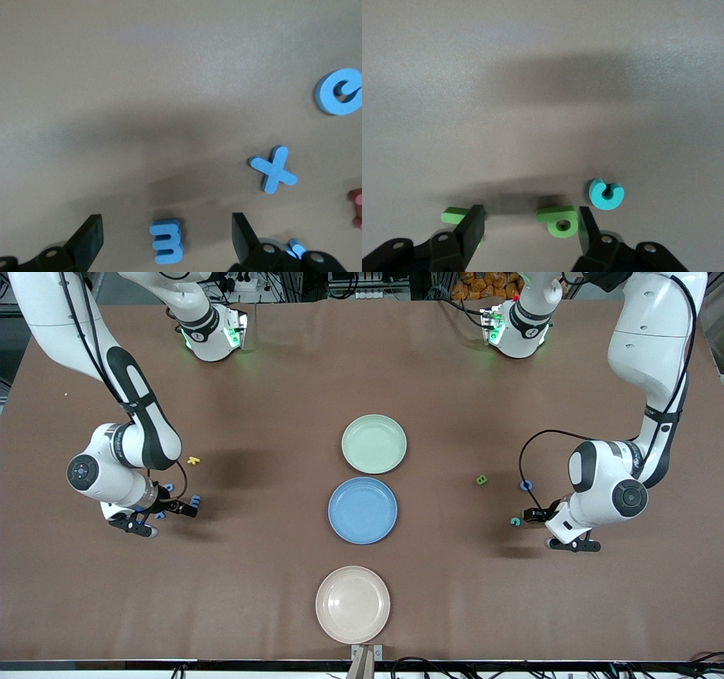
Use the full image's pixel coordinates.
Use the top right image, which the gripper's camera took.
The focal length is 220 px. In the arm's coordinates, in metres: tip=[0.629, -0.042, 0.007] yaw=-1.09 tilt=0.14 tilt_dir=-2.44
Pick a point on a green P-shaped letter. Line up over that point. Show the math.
Green P-shaped letter: pixel (559, 220)
Spot straight below the gripper: (531, 213)
Error right in the picture ~ 0.023 m
Error up in the picture ~ -0.008 m
Picture right, in the arm's axes = (cos(yaw), sin(yaw)) = (cos(-1.09), sin(-1.09)) = (0.462, -0.887)
Picture up, in the arm's axes = (-sin(yaw), cos(yaw)) = (0.887, 0.462)
Move = error right * picture right + error up * picture up = 0.023 * (0.462, -0.887) + (-0.008) * (0.887, 0.462) = (0.004, -0.024) m
Goal = tip + move = (0.629, -0.042) + (0.004, -0.024) = (0.633, -0.066) m
Length of the move = sqrt(0.004**2 + (-0.024)**2) = 0.024 m
Already lined up (within 0.02 m)? 0.024 >= 0.02, so no
